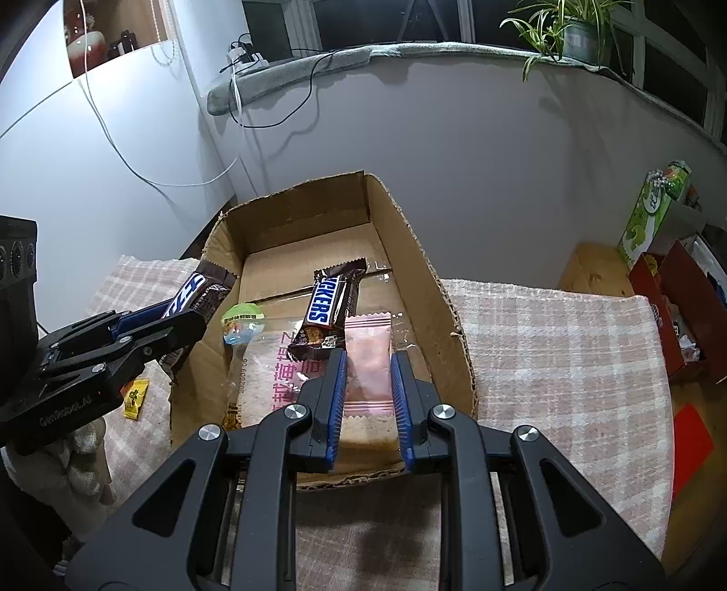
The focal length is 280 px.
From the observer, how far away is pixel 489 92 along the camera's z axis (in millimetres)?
397

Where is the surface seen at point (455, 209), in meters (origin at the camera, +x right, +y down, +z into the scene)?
(0.212, -0.183, 0.619)

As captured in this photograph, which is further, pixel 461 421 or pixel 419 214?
pixel 419 214

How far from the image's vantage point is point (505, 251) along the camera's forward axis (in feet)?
2.19

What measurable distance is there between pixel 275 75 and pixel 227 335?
0.56m

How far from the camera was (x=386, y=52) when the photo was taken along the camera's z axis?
1.236ft

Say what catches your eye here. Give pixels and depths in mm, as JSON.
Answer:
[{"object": "pink packet", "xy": [367, 350], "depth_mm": 126}]

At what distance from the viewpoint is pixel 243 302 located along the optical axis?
256 millimetres

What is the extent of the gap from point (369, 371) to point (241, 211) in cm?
23.2

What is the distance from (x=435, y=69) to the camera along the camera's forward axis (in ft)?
1.29

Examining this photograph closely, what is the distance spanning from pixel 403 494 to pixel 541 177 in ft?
2.06

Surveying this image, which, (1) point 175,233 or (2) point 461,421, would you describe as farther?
(1) point 175,233

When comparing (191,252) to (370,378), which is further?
(191,252)

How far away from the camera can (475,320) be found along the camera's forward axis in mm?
212

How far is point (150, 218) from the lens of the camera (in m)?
0.47

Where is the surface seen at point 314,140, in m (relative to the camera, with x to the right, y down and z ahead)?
(-0.115, -0.333, 0.569)

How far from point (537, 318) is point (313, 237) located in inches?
9.44

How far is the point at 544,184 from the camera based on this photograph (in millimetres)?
502
